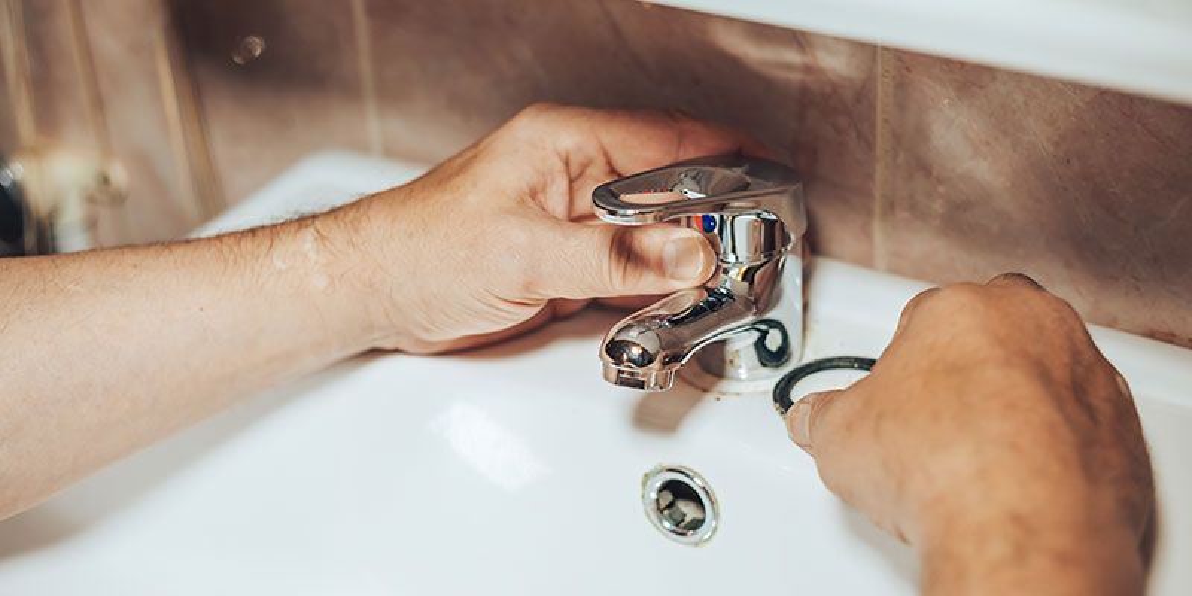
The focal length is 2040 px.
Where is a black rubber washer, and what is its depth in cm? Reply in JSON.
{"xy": [811, 370], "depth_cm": 84.9}
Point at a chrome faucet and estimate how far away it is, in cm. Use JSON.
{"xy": [741, 280], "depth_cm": 80.6}
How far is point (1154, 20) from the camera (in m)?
0.636
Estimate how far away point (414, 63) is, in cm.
97.1
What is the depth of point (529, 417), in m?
0.869
